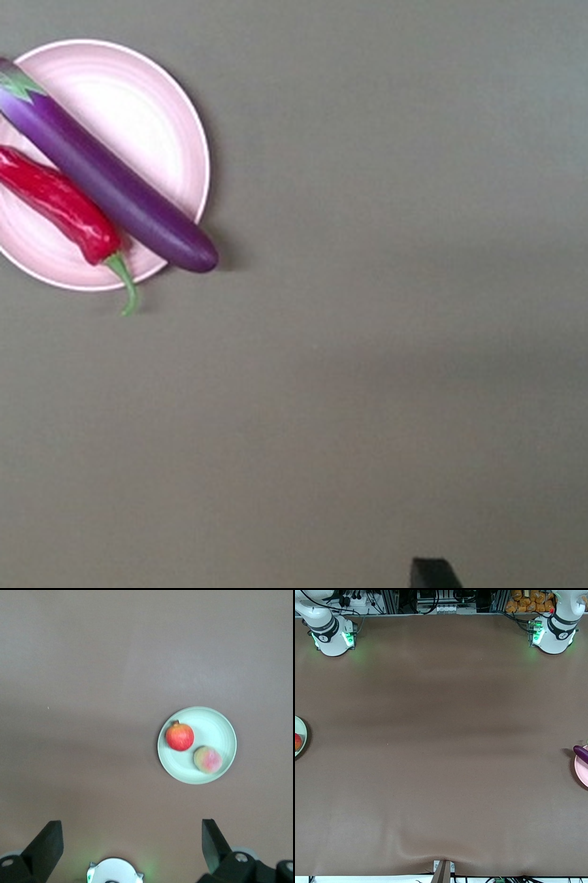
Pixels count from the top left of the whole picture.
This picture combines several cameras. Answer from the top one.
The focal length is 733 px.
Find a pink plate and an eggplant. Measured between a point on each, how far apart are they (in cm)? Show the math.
Pink plate: pixel (151, 100), depth ≈ 59.4 cm
Eggplant: pixel (95, 161), depth ≈ 55.6 cm
Gap across the image ≈ 6.9 cm
Depth gap = 59.4 - 55.6 = 3.8 cm
Total distance = sqrt(gap across the image^2 + depth gap^2) = sqrt(6.9^2 + 3.8^2) = 7.9 cm
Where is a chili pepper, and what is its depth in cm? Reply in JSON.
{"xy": [52, 202], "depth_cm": 57.9}
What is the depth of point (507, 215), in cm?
61.2
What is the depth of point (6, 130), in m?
0.60
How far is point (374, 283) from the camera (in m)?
0.63
